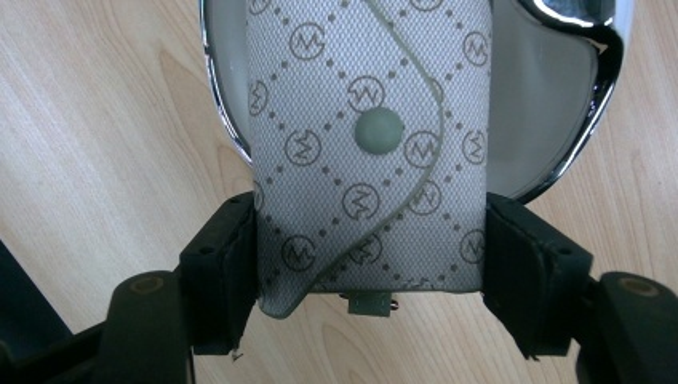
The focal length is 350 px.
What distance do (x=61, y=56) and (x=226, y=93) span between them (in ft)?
0.396

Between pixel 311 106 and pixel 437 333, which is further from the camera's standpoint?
pixel 437 333

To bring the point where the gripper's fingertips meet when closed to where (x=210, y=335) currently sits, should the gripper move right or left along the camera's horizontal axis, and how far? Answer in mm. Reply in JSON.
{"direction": "left", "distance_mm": 35}

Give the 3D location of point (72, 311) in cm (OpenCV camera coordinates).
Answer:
(-15.6, 7.0, 20.2)

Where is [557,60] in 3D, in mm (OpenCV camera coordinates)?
(65, -39, 102)

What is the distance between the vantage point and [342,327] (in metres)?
0.220

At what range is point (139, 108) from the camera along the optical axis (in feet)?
0.605

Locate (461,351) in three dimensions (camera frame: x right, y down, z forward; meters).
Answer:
(0.082, 0.107, 0.232)

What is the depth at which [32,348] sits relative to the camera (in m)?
0.252

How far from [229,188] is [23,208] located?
0.111 meters

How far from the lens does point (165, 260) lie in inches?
7.92

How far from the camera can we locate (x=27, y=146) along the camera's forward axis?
183 mm

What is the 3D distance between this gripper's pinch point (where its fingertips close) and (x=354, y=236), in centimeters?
3.2

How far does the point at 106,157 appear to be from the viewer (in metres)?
0.187

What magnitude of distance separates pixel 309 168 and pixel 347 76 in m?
0.022

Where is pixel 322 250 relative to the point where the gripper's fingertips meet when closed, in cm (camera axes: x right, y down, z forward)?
(-1.3, 0.7, -3.0)

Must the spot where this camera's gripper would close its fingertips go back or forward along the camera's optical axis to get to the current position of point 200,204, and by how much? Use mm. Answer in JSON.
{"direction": "forward", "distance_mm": 85}

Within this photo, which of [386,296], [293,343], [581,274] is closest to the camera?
[581,274]

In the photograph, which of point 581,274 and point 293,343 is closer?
point 581,274

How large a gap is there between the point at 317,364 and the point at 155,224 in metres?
0.132

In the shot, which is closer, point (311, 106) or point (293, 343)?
point (311, 106)

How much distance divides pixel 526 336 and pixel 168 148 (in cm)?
18.5

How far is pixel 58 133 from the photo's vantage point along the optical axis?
0.600ft

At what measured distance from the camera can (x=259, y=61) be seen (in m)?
0.078

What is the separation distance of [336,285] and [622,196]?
0.230m

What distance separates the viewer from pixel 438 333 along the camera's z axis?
22.8 cm

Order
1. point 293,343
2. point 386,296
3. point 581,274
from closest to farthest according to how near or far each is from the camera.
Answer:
point 581,274 → point 386,296 → point 293,343
